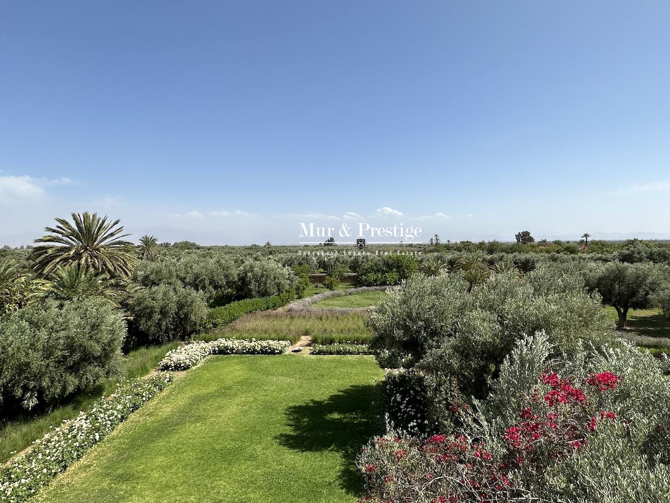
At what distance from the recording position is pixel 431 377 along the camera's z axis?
28.8 ft

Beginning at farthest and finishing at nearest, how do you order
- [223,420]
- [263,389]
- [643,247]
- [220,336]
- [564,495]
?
[643,247], [220,336], [263,389], [223,420], [564,495]

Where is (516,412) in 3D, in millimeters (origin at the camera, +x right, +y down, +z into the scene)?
(3121, 2750, 5600)

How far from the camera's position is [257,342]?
20.2 m

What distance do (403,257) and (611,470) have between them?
47862 mm

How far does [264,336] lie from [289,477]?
536 inches

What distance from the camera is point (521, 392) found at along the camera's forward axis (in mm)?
5795

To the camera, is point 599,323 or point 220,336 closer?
point 599,323

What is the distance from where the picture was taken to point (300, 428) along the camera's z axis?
36.2 feet

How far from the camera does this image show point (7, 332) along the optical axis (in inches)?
451

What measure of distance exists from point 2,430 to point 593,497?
15.2 m

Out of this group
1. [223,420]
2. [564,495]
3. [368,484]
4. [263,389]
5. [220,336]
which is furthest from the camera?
[220,336]

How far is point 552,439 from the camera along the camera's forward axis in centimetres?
404

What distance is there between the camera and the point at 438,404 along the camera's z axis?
8238 millimetres

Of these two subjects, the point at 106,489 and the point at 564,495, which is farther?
the point at 106,489

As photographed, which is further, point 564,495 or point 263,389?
point 263,389

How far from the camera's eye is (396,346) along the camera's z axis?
11.1 meters

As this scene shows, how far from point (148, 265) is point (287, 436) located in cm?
2455

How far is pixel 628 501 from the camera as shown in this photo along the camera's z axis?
9.26 feet

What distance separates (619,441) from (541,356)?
3456 millimetres

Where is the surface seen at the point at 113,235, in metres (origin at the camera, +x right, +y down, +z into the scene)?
(-14.66, -1.04, 23.94)

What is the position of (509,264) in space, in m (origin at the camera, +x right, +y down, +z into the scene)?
(24.14, 1.86, 44.56)

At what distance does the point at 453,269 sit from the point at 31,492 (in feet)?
126
